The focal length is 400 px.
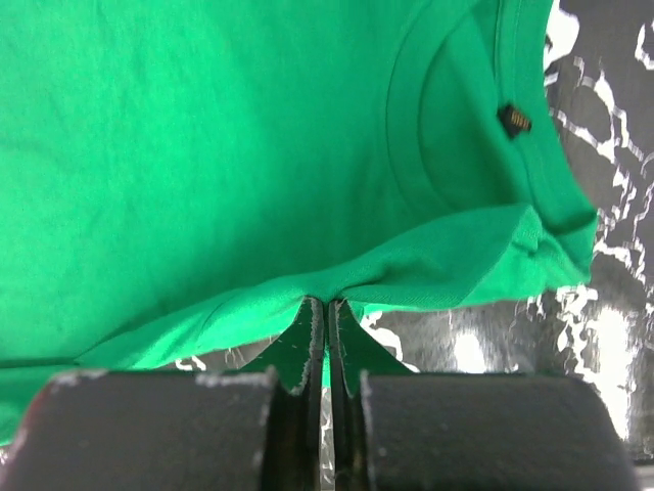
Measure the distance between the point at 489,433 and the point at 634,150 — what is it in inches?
10.19

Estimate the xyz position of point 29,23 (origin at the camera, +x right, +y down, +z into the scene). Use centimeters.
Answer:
(-17.6, -13.2, 23.1)

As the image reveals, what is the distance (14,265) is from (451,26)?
0.357m

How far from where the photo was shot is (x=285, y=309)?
16.6cm

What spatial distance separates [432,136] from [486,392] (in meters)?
0.217

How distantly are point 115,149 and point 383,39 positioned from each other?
18.2cm

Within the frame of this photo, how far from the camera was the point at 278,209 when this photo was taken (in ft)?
0.870

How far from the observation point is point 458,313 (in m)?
0.288

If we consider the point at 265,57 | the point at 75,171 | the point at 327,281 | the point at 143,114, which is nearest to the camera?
the point at 327,281

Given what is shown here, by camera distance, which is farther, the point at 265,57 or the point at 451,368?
the point at 451,368

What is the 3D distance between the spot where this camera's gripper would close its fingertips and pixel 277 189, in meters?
0.128

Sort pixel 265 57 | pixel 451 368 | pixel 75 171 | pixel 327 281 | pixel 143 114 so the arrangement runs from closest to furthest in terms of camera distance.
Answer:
pixel 327 281, pixel 265 57, pixel 143 114, pixel 75 171, pixel 451 368

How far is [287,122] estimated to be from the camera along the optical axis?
23.7 centimetres

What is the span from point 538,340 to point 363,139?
19.4cm

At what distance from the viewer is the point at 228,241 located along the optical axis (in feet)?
0.924

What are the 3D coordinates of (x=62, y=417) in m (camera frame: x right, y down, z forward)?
(-0.022, 0.014, 0.032)

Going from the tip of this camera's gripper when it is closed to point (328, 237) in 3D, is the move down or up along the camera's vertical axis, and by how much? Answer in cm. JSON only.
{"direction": "up", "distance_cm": 2.8}

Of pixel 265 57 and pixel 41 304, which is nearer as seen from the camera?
pixel 265 57

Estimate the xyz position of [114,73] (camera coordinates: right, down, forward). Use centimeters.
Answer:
(-12.9, -10.6, 23.7)

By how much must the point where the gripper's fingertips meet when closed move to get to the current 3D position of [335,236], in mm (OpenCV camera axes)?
(5, -28, 121)

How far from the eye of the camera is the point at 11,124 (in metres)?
0.261

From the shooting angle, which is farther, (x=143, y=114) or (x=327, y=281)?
(x=143, y=114)

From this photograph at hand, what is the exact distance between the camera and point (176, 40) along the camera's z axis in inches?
8.83

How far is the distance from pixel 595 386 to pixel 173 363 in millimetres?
342

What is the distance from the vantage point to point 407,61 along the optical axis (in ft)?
0.699

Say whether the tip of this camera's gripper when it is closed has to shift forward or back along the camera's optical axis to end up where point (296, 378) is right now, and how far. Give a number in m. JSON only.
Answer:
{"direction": "back", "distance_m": 0.076}

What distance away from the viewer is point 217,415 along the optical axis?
0.105ft
